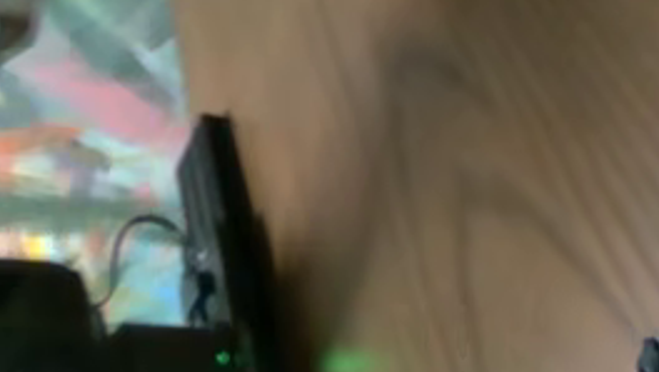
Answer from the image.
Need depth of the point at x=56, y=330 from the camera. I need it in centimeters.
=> 39.2
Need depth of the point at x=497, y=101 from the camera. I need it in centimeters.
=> 32.5
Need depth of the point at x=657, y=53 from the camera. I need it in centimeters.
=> 26.1
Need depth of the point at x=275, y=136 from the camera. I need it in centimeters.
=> 51.1
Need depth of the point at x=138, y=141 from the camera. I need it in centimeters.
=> 109.7
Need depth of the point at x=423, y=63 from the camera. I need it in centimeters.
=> 37.3
